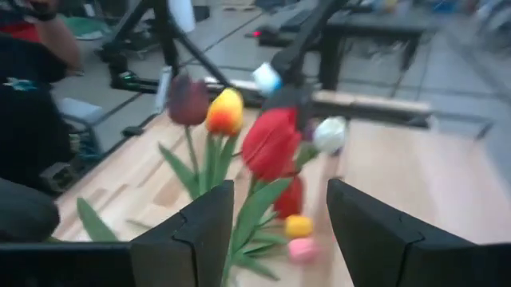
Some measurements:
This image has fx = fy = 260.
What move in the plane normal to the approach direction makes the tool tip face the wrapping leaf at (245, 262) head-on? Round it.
0.03 metres to the left and 0.26 metres down.
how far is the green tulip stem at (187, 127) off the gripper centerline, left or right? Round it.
That's 0.07 metres to the left.
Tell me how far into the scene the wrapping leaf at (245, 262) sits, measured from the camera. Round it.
About 0.40 metres from the camera.
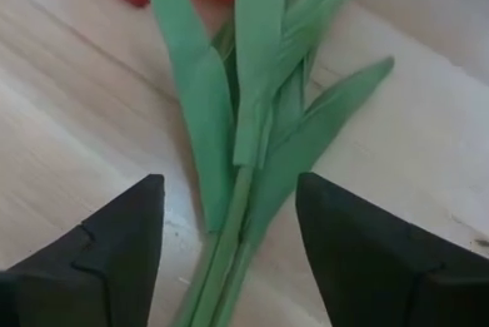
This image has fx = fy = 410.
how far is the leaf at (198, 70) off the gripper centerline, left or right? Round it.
That's 0.01 metres to the left.
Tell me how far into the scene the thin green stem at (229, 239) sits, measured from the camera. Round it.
About 0.12 metres from the camera.
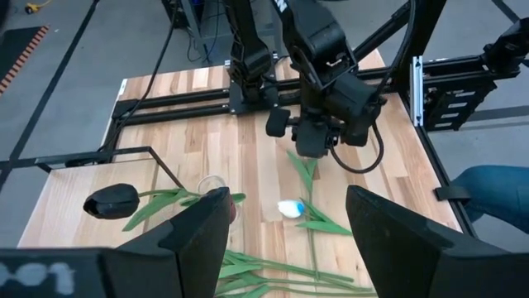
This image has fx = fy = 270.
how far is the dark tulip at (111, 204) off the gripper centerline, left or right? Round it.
That's 0.15 metres to the left.
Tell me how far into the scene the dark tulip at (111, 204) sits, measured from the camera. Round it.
About 0.25 metres from the camera.
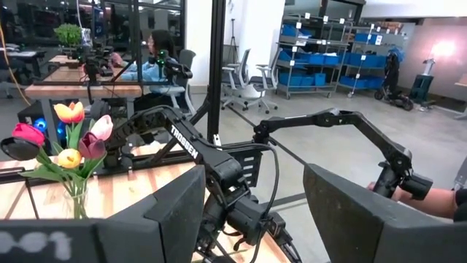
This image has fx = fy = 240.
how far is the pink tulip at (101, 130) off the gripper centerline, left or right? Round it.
That's 0.24 metres to the left.
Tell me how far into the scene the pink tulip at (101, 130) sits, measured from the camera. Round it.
About 0.41 metres from the camera.
